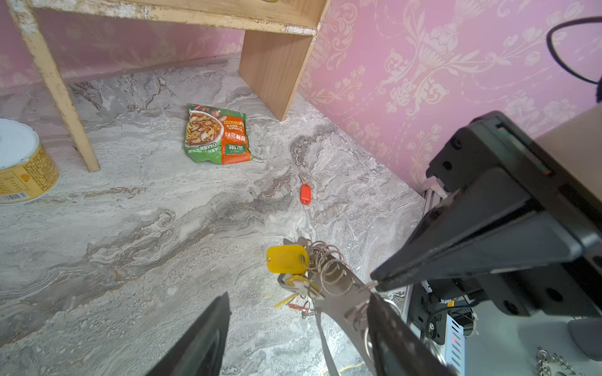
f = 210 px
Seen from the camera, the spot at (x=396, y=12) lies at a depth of 51.6 centimeters.
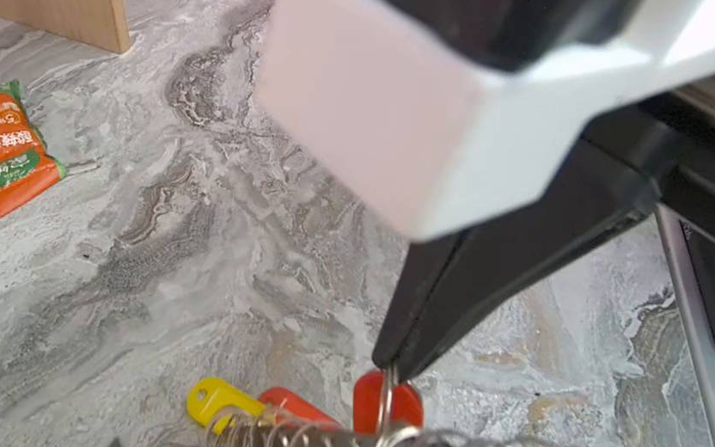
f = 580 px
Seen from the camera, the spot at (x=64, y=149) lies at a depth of 41.0 centimeters.
